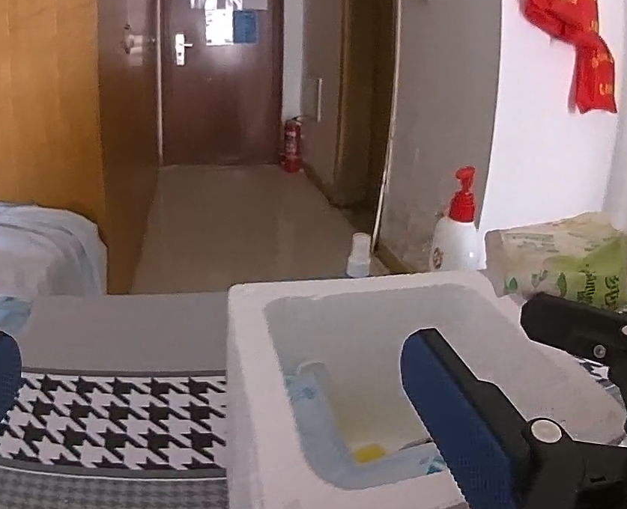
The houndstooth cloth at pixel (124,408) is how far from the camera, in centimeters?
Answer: 37.1 cm.
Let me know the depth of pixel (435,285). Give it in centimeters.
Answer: 29.4 cm.
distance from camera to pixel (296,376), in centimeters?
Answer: 28.8 cm.
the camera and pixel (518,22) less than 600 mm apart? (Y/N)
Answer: N.
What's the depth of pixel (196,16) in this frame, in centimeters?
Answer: 325.3 cm.
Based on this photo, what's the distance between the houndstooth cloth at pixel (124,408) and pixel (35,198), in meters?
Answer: 1.152 m.
